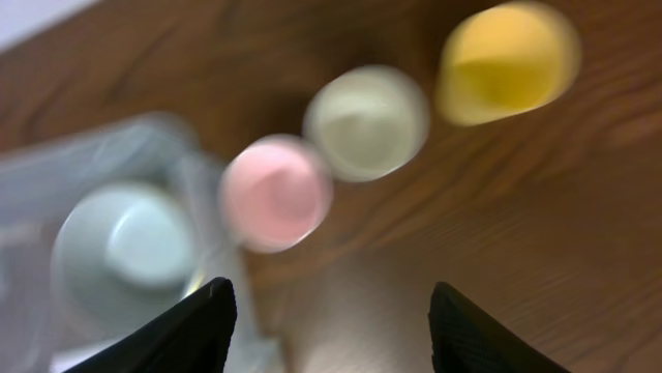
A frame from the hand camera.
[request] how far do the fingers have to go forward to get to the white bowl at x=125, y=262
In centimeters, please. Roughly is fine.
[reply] 19 cm in the pointing direction.
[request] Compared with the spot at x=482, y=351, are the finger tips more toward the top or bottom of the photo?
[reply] The finger tips are nearer the top of the photo than the spot at x=482, y=351.
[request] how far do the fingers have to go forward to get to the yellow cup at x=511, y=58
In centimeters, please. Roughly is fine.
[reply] 19 cm in the pointing direction.
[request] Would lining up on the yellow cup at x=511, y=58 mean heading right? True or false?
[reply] true
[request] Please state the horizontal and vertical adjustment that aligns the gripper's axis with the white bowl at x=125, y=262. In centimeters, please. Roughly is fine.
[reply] The sideways and vertical offset from the gripper's axis to the white bowl at x=125, y=262 is 19 cm to the left and 13 cm down.
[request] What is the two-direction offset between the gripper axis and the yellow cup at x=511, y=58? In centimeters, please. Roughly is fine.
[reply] Shift 14 cm to the right and 5 cm up.
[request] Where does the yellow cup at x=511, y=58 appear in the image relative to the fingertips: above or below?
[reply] In the image, the yellow cup at x=511, y=58 is above the fingertips.
